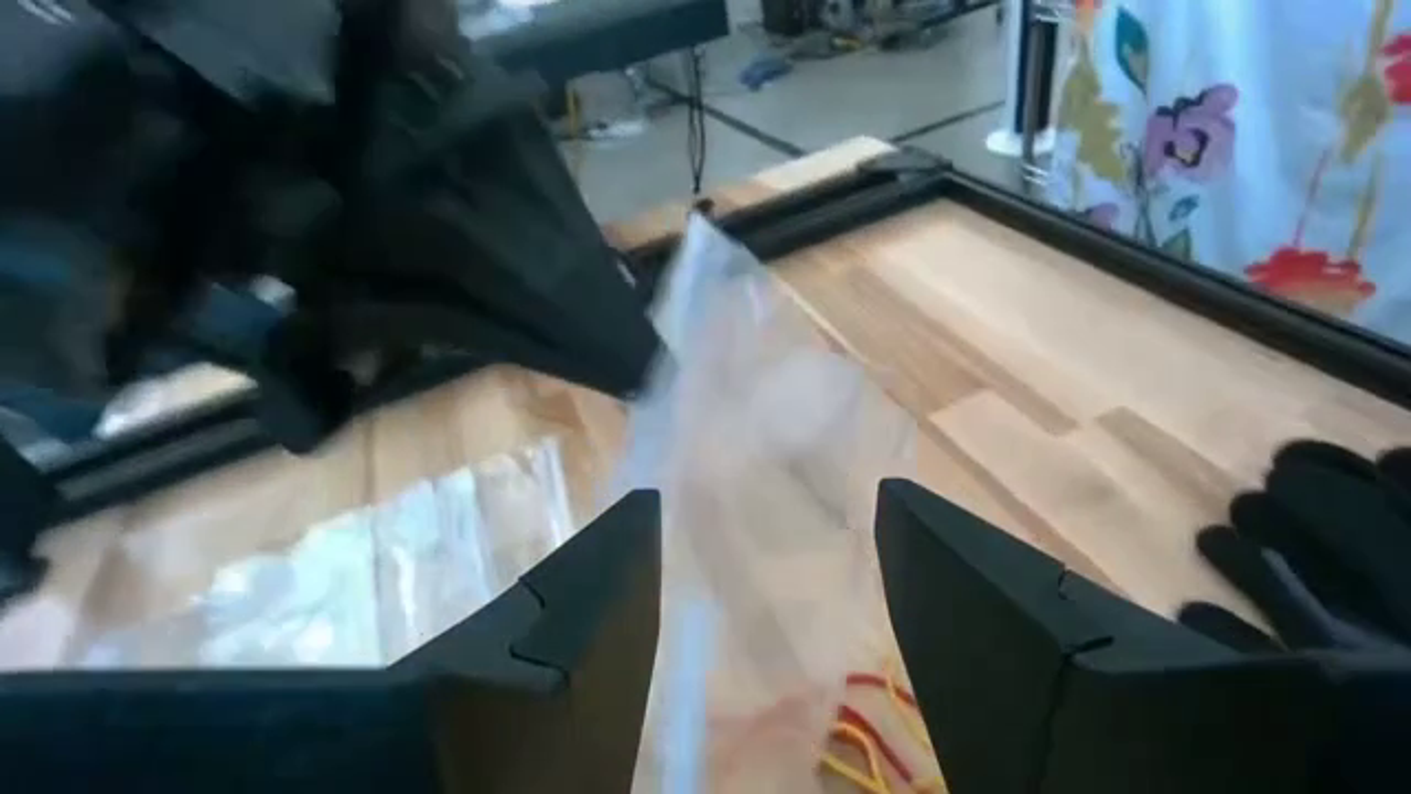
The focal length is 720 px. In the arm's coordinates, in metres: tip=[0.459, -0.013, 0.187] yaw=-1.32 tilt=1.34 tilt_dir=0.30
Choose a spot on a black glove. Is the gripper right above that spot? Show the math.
Black glove: at (1310, 550)
Spot straight below the gripper: below the image
Error right in the image ≈ 0.193 m
Error up in the image ≈ 0.113 m
Image right, in the arm's axes = (cos(yaw), sin(yaw)) = (cos(-1.32), sin(-1.32)) = (0.248, -0.969)
Image up, in the arm's axes = (-sin(yaw), cos(yaw)) = (0.969, 0.248)
Move = error right * image right + error up * image up = 0.193 * (0.248, -0.969) + 0.113 * (0.969, 0.248) = (0.157, -0.159) m
New position = tip + move = (0.459, -0.013) + (0.157, -0.159) = (0.616, -0.172) m
Length of the move = sqrt(0.157^2 + (-0.159)^2) = 0.223 m
Lined up (within 0.02 m)? 0.223 >= 0.02, so no
